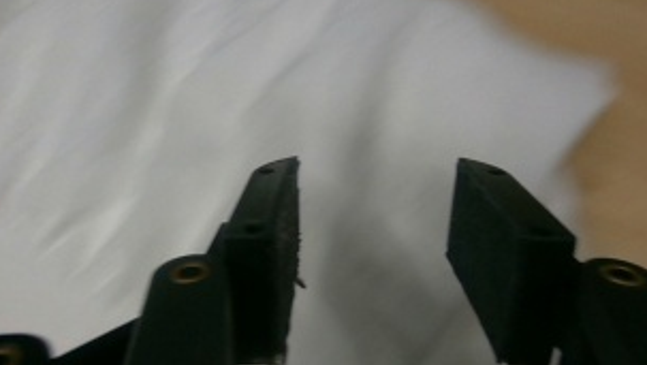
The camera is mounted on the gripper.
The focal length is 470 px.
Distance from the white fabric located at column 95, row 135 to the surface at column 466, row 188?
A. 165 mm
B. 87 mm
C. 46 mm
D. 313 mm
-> A. 165 mm
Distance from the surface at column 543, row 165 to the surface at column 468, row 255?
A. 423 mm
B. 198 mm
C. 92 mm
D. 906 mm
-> C. 92 mm
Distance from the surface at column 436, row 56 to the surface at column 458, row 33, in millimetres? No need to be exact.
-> 18 mm
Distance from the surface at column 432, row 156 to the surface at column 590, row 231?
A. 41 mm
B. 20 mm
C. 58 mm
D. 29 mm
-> C. 58 mm
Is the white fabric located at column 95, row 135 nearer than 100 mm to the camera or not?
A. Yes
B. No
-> B. No
